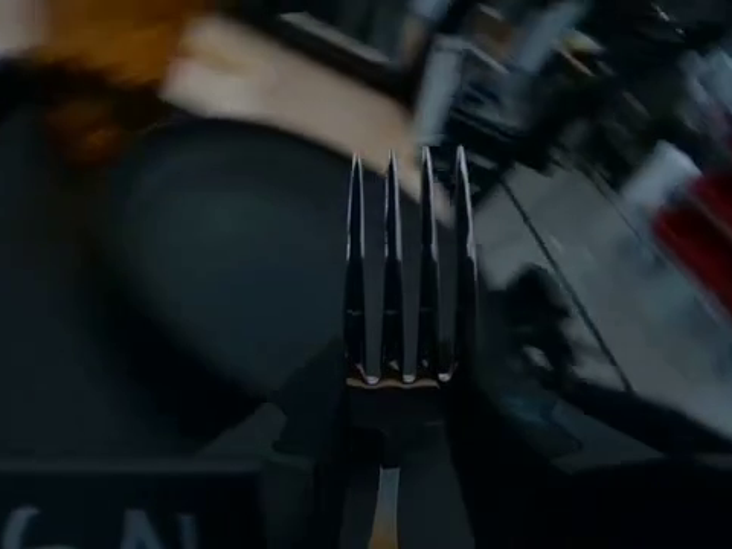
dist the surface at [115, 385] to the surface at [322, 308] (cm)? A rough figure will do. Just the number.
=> 13
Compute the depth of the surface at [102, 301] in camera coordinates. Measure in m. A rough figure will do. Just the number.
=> 0.24
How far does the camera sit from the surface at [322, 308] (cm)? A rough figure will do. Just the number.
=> 31
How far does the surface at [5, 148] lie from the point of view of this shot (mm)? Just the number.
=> 284
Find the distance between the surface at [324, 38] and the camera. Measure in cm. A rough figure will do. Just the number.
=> 68
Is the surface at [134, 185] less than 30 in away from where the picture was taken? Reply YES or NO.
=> YES
